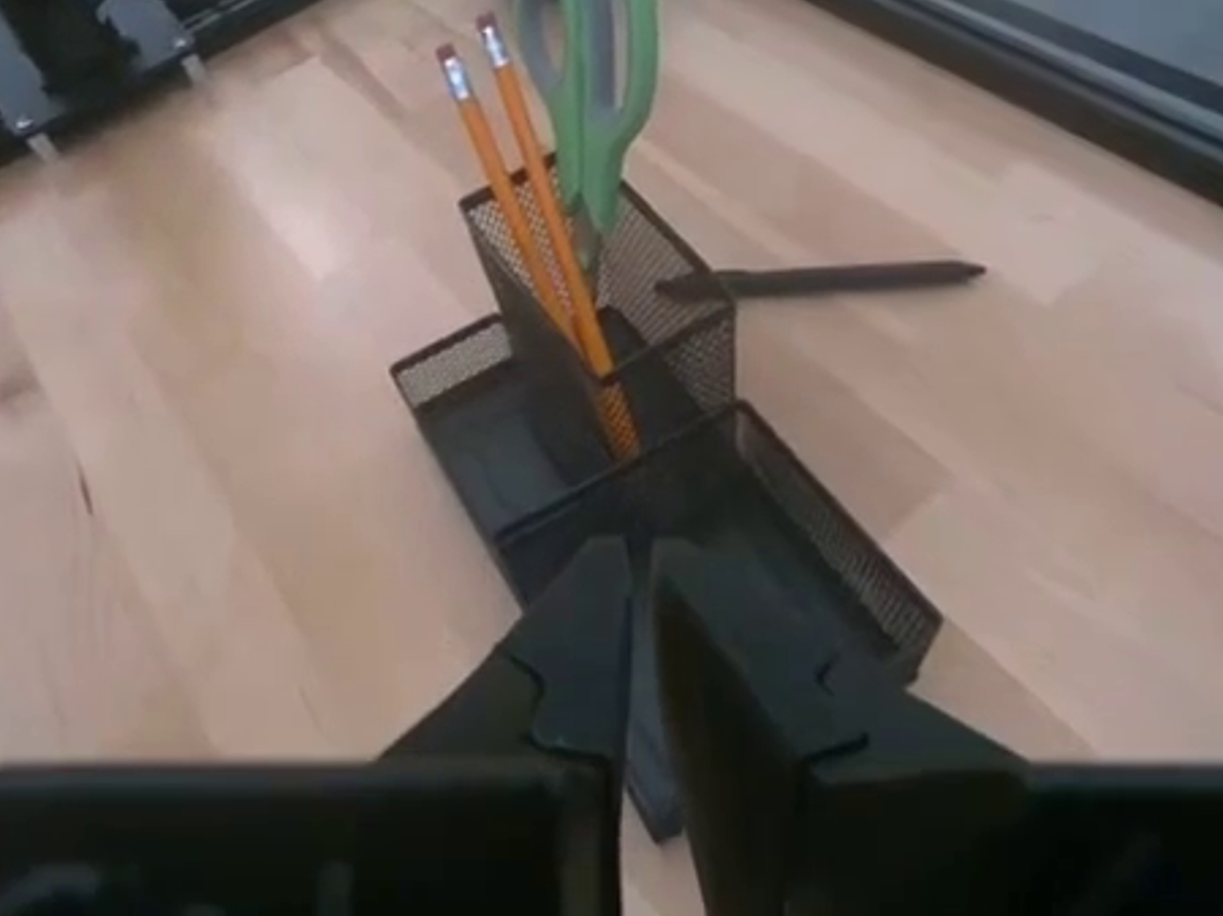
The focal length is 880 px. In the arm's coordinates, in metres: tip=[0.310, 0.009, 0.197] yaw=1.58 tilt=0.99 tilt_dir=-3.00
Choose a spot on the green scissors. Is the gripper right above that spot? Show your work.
Green scissors: pixel (601, 120)
Spot straight below the gripper: (733, 869)
Gap right in the image ≈ -0.018 m
Gap up in the image ≈ 0.223 m
Image right, in the arm's axes = (cos(yaw), sin(yaw)) = (cos(1.58), sin(1.58)) = (-0.009, 1.000)
Image up, in the arm's axes = (-sin(yaw), cos(yaw)) = (-1.000, -0.009)
Move = gap right · image right + gap up · image up = -0.018 · (-0.009, 1.000) + 0.223 · (-1.000, -0.009) = (-0.223, -0.020) m
New position = tip + move = (0.310, 0.009) + (-0.223, -0.020) = (0.087, -0.011) m
Length of the move = √((-0.223)² + (-0.020)²) = 0.224 m
Lined up (within 0.02 m)? 0.224 ≥ 0.02, so no
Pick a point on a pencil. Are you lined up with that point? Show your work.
Pencil: pixel (623, 433)
Spot straight below the gripper: (733, 869)
Gap right in the image ≈ -0.023 m
Gap up in the image ≈ 0.132 m
Image right, in the arm's axes = (cos(yaw), sin(yaw)) = (cos(1.58), sin(1.58)) = (-0.009, 1.000)
Image up, in the arm's axes = (-sin(yaw), cos(yaw)) = (-1.000, -0.009)
Move = gap right · image right + gap up · image up = -0.023 · (-0.009, 1.000) + 0.132 · (-1.000, -0.009) = (-0.132, -0.024) m
New position = tip + move = (0.310, 0.009) + (-0.132, -0.024) = (0.178, -0.015) m
Length of the move = √((-0.132)² + (-0.024)²) = 0.134 m
Lined up (within 0.02 m)? 0.134 ≥ 0.02, so no
